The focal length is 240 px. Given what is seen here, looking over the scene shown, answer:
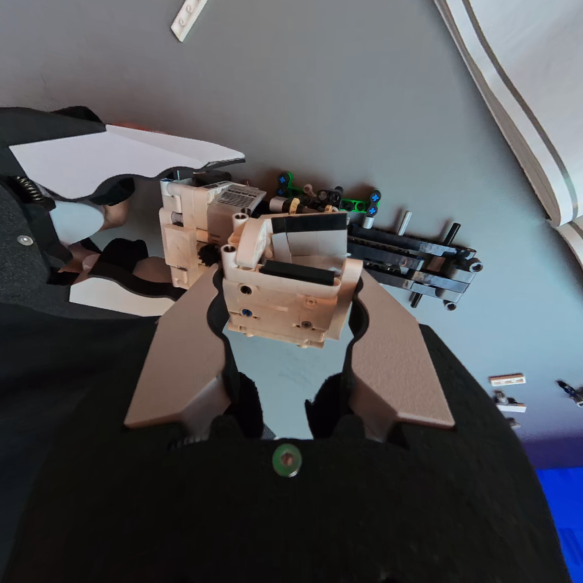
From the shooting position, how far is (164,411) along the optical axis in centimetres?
6.2

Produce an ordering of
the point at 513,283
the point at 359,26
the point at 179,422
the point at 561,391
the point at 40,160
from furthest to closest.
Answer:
the point at 561,391 → the point at 513,283 → the point at 359,26 → the point at 40,160 → the point at 179,422

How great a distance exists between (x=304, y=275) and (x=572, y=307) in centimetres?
20.8

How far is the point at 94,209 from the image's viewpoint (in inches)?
6.17

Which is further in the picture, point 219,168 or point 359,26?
point 219,168

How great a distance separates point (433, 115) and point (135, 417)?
7.83 inches

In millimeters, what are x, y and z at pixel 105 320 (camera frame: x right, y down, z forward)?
(-238, 37, 313)

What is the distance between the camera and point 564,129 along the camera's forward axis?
0.390ft

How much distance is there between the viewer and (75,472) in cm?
5.1

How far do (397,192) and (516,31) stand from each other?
8.3 centimetres

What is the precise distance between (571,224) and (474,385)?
153mm

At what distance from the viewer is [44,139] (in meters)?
0.108

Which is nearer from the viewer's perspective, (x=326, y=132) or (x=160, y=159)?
(x=160, y=159)

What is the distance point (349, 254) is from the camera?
0.569ft

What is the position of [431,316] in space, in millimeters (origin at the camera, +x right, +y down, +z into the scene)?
(117, 21, 206)

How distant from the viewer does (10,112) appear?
101 mm

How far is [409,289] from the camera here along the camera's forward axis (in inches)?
7.11
